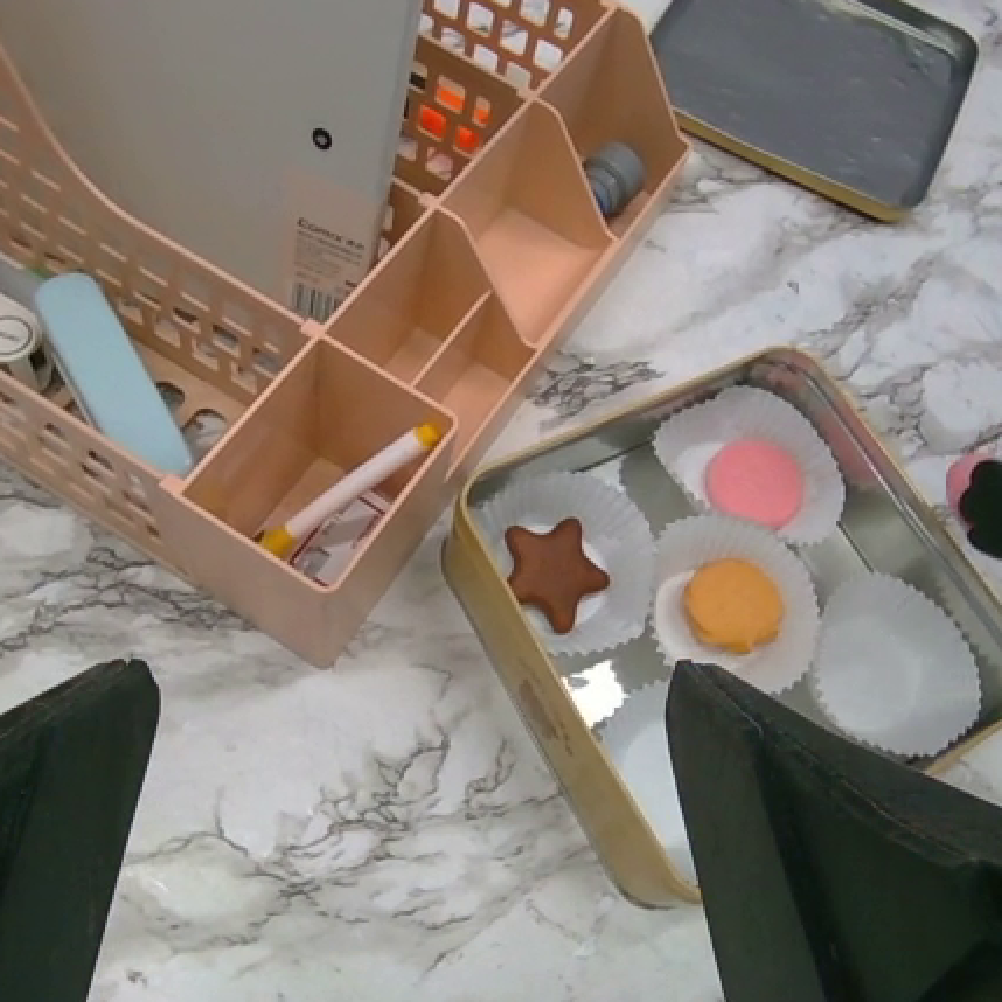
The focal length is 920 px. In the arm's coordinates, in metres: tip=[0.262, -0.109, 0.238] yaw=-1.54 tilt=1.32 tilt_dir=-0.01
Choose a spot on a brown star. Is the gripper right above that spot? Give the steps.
Brown star: pixel (552, 575)
Going straight down, the gripper lands at: (356, 866)
Error right in the image: about 0.078 m
Error up in the image: about 0.117 m
Image right, in the arm's axes = (cos(yaw), sin(yaw)) = (cos(-1.54), sin(-1.54)) = (0.031, -1.000)
Image up, in the arm's axes = (-sin(yaw), cos(yaw)) = (1.000, 0.031)
Move = error right * image right + error up * image up = 0.078 * (0.031, -1.000) + 0.117 * (1.000, 0.031) = (0.119, -0.074) m
Goal = tip + move = (0.262, -0.109) + (0.119, -0.074) = (0.381, -0.183) m
Length of the move = sqrt(0.119^2 + (-0.074)^2) = 0.140 m
Lined up (within 0.02 m)? 0.140 >= 0.02, so no
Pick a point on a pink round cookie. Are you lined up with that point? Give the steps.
Pink round cookie: pixel (755, 482)
Going straight down, the gripper lands at: (356, 866)
Error right in the image: about 0.177 m
Error up in the image: about 0.171 m
Image right, in the arm's axes = (cos(yaw), sin(yaw)) = (cos(-1.54), sin(-1.54)) = (0.031, -1.000)
Image up, in the arm's axes = (-sin(yaw), cos(yaw)) = (1.000, 0.031)
Move = error right * image right + error up * image up = 0.177 * (0.031, -1.000) + 0.171 * (1.000, 0.031) = (0.176, -0.172) m
Goal = tip + move = (0.262, -0.109) + (0.176, -0.172) = (0.438, -0.281) m
Length of the move = sqrt(0.176^2 + (-0.172)^2) = 0.246 m
Lined up (within 0.02 m)? 0.246 >= 0.02, so no
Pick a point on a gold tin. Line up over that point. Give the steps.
Gold tin: pixel (891, 533)
Going straight down, the gripper lands at: (356, 866)
Error right in the image: about 0.225 m
Error up in the image: about 0.136 m
Image right, in the arm's axes = (cos(yaw), sin(yaw)) = (cos(-1.54), sin(-1.54)) = (0.031, -1.000)
Image up, in the arm's axes = (-sin(yaw), cos(yaw)) = (1.000, 0.031)
Move = error right * image right + error up * image up = 0.225 * (0.031, -1.000) + 0.136 * (1.000, 0.031) = (0.143, -0.221) m
Goal = tip + move = (0.262, -0.109) + (0.143, -0.221) = (0.405, -0.330) m
Length of the move = sqrt(0.143^2 + (-0.221)^2) = 0.263 m
Lined up already (within 0.02 m)? 0.263 >= 0.02, so no
